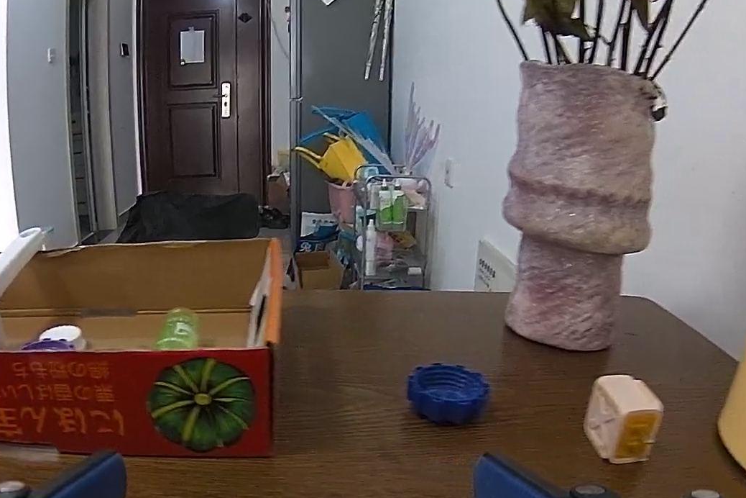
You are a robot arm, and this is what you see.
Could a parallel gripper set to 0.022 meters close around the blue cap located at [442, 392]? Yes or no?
no
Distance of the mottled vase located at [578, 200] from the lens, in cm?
37.4
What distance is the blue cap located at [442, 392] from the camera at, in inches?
13.6
